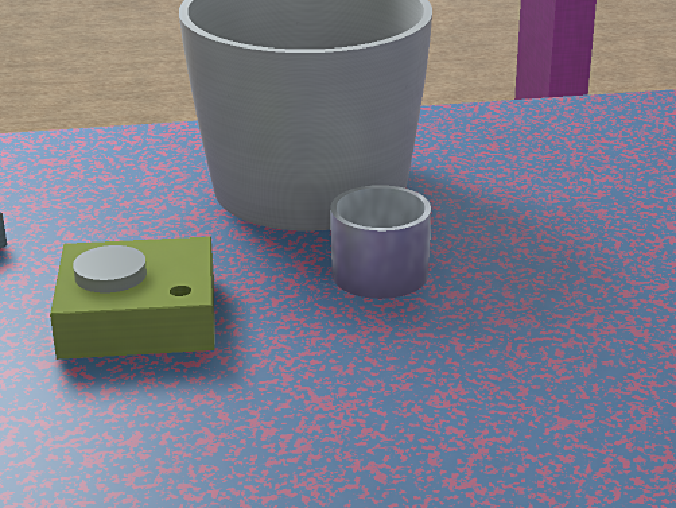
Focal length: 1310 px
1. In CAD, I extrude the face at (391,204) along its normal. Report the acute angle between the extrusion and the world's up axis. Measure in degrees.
~90°
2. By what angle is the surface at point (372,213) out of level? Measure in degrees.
~90°
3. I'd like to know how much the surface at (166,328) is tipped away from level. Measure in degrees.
~90°
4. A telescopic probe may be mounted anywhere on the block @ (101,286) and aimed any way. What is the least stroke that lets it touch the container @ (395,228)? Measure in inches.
~2.1 in
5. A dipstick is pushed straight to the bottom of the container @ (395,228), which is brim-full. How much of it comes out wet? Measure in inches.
~1.3 in
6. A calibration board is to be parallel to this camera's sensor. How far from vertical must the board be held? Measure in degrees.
~29°
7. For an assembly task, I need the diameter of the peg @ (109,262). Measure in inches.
~1.2 in
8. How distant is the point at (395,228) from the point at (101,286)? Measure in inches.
~5.0 in
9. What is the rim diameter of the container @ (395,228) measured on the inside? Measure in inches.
~1.6 in
